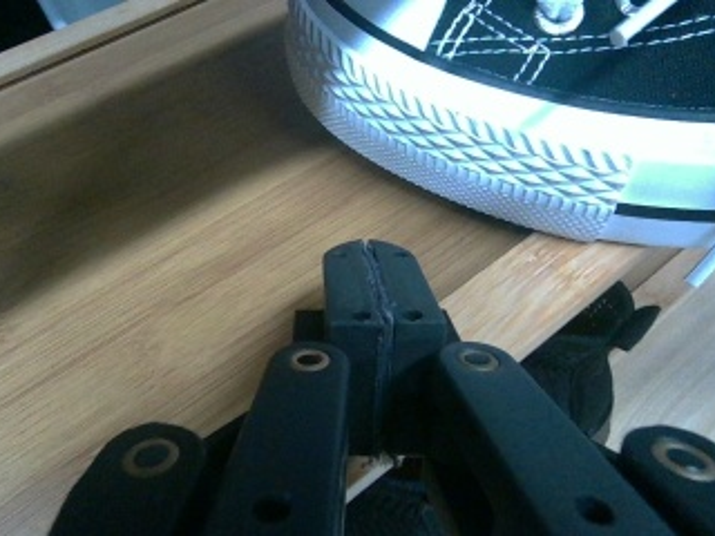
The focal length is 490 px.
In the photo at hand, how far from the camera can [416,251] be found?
0.128 metres

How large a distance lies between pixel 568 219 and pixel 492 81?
37 millimetres

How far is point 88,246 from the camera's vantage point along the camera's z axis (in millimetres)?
136

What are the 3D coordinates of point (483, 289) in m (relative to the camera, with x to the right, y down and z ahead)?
(0.030, 0.005, 0.118)

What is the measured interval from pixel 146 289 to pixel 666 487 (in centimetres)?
11.7

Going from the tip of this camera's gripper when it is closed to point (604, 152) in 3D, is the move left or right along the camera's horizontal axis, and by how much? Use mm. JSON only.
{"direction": "right", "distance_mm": 52}

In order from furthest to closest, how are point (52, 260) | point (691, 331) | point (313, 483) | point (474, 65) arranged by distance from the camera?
point (691, 331) → point (52, 260) → point (474, 65) → point (313, 483)

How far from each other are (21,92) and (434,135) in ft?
0.567

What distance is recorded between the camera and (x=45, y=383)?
0.111 meters

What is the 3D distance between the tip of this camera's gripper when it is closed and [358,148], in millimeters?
46

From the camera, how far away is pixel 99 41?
0.203 m

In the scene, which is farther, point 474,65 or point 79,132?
point 79,132

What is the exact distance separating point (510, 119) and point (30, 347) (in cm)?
12.9

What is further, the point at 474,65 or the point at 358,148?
the point at 358,148

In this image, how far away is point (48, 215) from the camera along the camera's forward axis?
0.475 ft

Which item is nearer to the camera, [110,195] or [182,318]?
[182,318]

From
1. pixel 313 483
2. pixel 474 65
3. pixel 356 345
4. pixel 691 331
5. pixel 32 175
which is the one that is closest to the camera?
pixel 313 483

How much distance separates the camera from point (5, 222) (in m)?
0.144

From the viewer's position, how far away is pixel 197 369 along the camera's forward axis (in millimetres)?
112

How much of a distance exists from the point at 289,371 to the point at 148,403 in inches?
2.31

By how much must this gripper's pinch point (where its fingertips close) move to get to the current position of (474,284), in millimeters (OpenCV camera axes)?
(27, -4, 5)

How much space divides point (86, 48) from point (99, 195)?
96 mm

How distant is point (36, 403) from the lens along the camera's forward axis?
108 mm

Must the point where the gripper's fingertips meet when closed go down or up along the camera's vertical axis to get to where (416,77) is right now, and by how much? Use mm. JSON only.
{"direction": "up", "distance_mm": 53}

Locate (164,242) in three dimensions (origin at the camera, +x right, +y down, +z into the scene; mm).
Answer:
(-56, -7, 135)

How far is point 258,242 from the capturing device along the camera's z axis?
134mm

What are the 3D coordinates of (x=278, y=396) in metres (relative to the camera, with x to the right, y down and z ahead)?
(-0.010, 0.016, 0.061)
